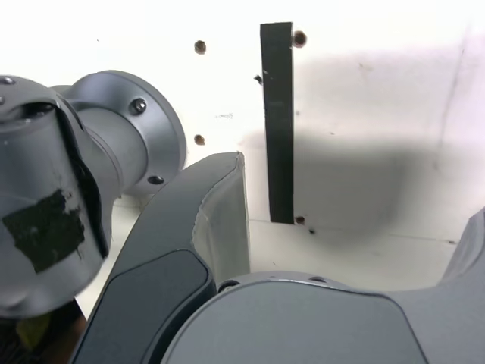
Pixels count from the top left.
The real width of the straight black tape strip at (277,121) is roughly 2.0 centimetres.
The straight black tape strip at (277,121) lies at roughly 20.7 centimetres from the camera.
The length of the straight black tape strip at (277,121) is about 14.9 centimetres.
